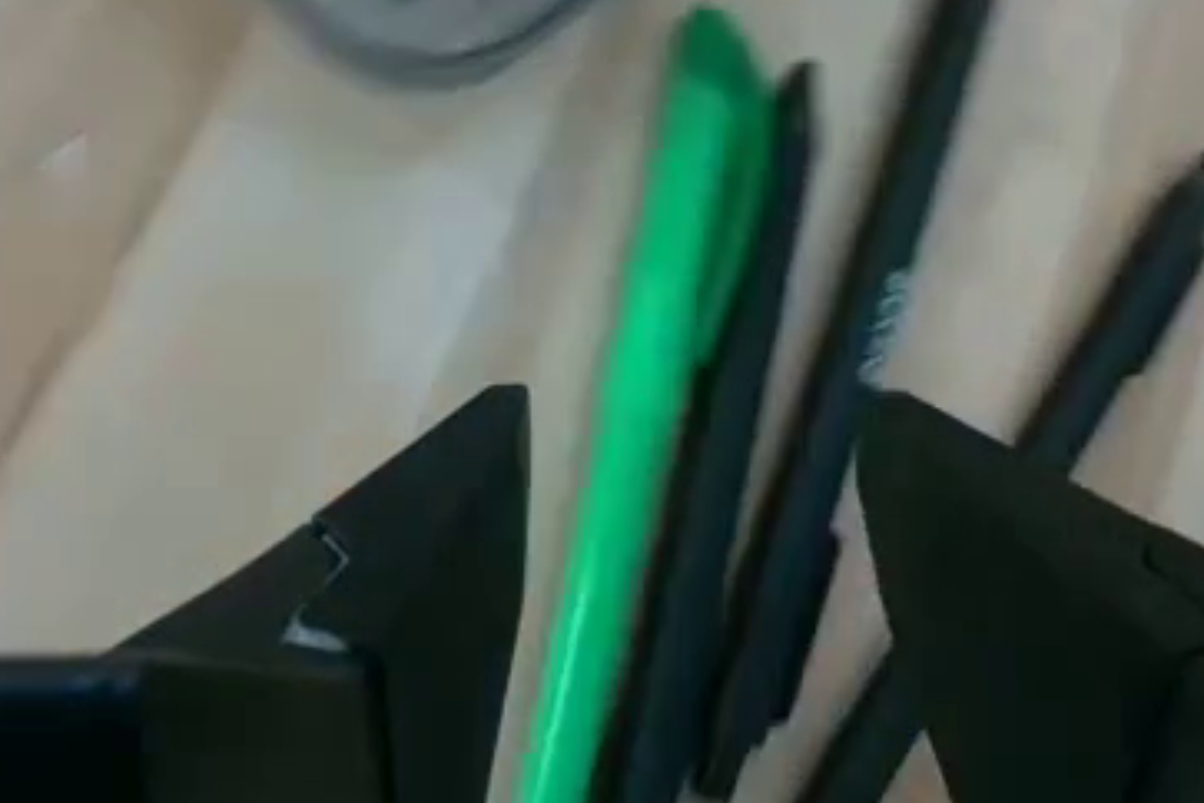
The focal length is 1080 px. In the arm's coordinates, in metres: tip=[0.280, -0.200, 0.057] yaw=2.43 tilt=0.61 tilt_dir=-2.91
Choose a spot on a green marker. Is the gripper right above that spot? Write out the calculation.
Green marker: at (641, 369)
Going straight down, the gripper lands at: (539, 423)
Error right in the picture ≈ 0.015 m
Error up in the picture ≈ 0.007 m
Picture right, in the arm's axes = (cos(yaw), sin(yaw)) = (cos(2.43), sin(2.43)) = (-0.757, 0.653)
Picture up, in the arm's axes = (-sin(yaw), cos(yaw)) = (-0.653, -0.757)
Move = error right * picture right + error up * picture up = 0.015 * (-0.757, 0.653) + 0.007 * (-0.653, -0.757) = (-0.016, 0.004) m
Target = tip + move = (0.280, -0.200) + (-0.016, 0.004) = (0.264, -0.196) m
Distance to move = sqrt((-0.016)^2 + 0.004^2) = 0.016 m
Lined up (within 0.02 m)? 0.016 < 0.02, so yes
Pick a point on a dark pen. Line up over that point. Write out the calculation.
Dark pen: at (741, 439)
Going straight down, the gripper lands at: (539, 423)
Error right in the picture ≈ 0.030 m
Error up in the picture ≈ -0.003 m
Picture right, in the arm's axes = (cos(yaw), sin(yaw)) = (cos(2.43), sin(2.43)) = (-0.757, 0.653)
Picture up, in the arm's axes = (-sin(yaw), cos(yaw)) = (-0.653, -0.757)
Move = error right * picture right + error up * picture up = 0.030 * (-0.757, 0.653) + (-0.003) * (-0.653, -0.757) = (-0.021, 0.022) m
Target = tip + move = (0.280, -0.200) + (-0.021, 0.022) = (0.259, -0.178) m
Distance to move = sqrt((-0.021)^2 + 0.022^2) = 0.030 m
Already lined up (within 0.02 m)? 0.030 >= 0.02, so no
